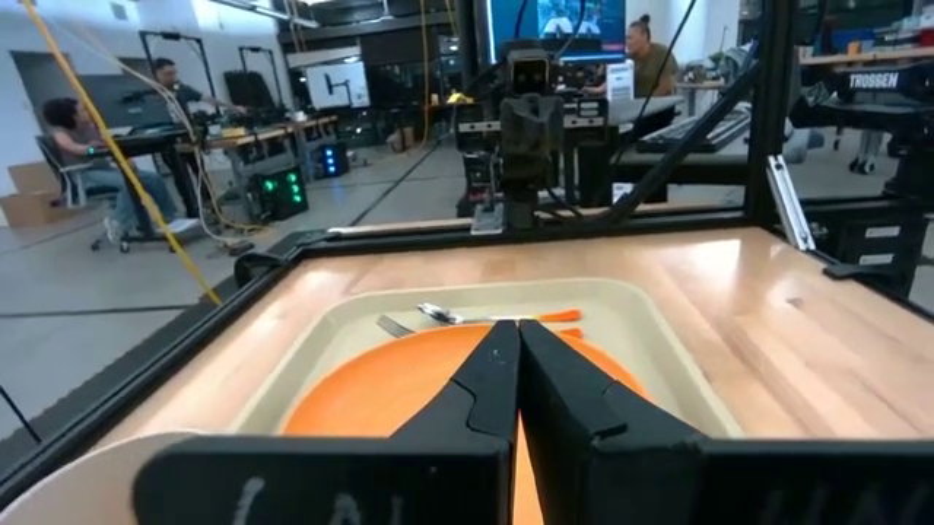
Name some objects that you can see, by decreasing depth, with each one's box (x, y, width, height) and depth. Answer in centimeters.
- cardboard box: [387, 127, 33, 26]; 609.2 cm
- black computer tower: [318, 143, 32, 35]; 590.8 cm
- computer monitor: [305, 57, 66, 52]; 574.2 cm
- cardboard box: [0, 191, 83, 37]; 522.7 cm
- office chair: [36, 136, 92, 116]; 518.8 cm
- cardboard box: [9, 162, 52, 33]; 516.9 cm
- black computer tower: [250, 168, 59, 54]; 514.7 cm
- computer monitor: [79, 74, 93, 54]; 430.6 cm
- black keyboard: [636, 109, 116, 44]; 91.9 cm
- spoon with orange handle: [417, 303, 164, 22]; 51.9 cm
- beige tray: [229, 279, 514, 159]; 49.7 cm
- orange plate: [283, 325, 362, 200]; 39.5 cm
- beige tray: [0, 430, 198, 95]; 20.8 cm

